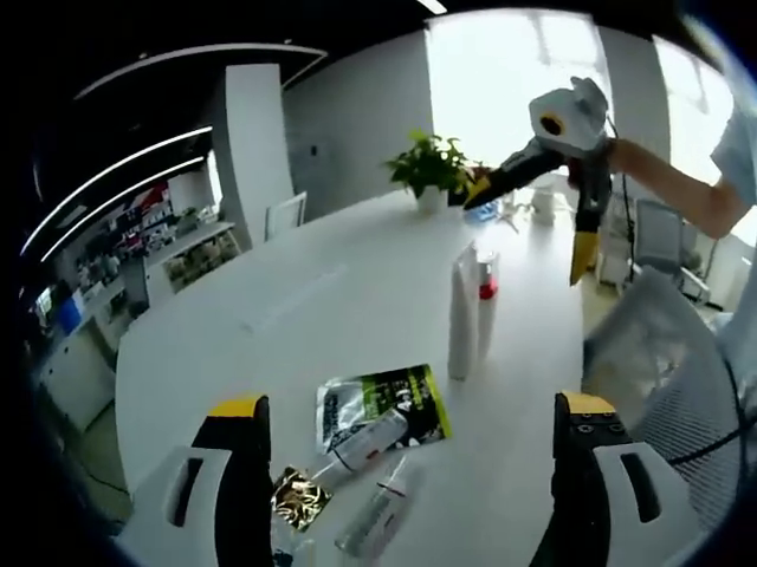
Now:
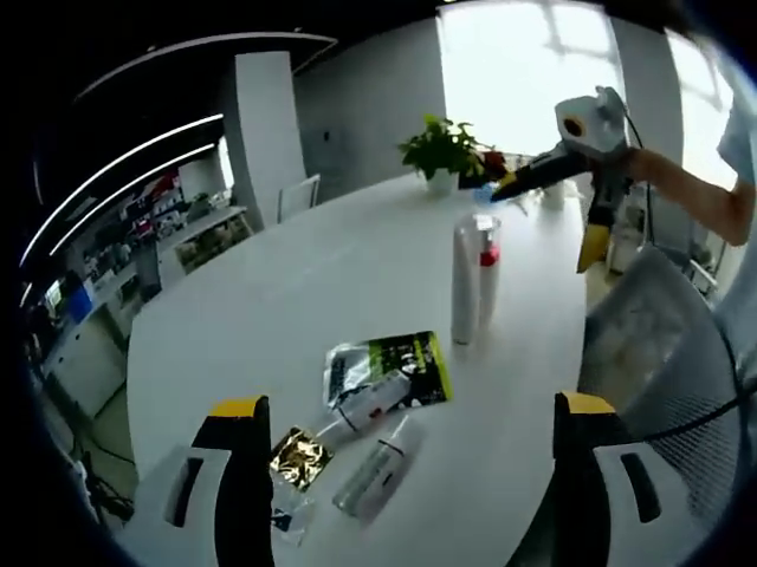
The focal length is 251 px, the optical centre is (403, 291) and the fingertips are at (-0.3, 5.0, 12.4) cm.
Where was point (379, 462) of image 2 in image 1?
[379, 506]
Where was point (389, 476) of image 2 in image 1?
[391, 518]
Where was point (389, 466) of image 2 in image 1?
[390, 508]
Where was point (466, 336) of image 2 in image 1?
[464, 371]
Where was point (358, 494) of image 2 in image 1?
[360, 537]
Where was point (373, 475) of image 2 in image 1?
[373, 518]
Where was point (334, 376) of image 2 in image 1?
[327, 414]
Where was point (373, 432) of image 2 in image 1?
[370, 473]
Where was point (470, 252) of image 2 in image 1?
[469, 284]
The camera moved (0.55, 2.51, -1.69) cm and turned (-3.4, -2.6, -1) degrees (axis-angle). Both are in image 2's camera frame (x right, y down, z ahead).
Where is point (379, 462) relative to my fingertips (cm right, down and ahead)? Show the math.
Same point in image 1: (379, 506)
Lens distortion: too large to triangulate
Estimated depth ≈ 19.1 cm
Right of the camera ≈ -2.2 cm
Down from the camera ≈ 15.7 cm
Offset = (right, down, depth) - fingertips = (-2.2, 15.7, 19.1) - (-0.3, 5.0, 12.4) = (-1.9, 10.7, 6.7) cm
Between the fingers? no
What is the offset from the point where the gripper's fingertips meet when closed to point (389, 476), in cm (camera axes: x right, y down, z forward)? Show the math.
Same point in image 1: (391, 518)
Lens distortion: too large to triangulate
Estimated depth ≈ 18.9 cm
Right of the camera ≈ -1.3 cm
Down from the camera ≈ 17.5 cm
Offset = (right, down, depth) - fingertips = (-1.3, 17.5, 18.9) - (-0.3, 5.0, 12.4) = (-1.0, 12.5, 6.5) cm
Between the fingers? no
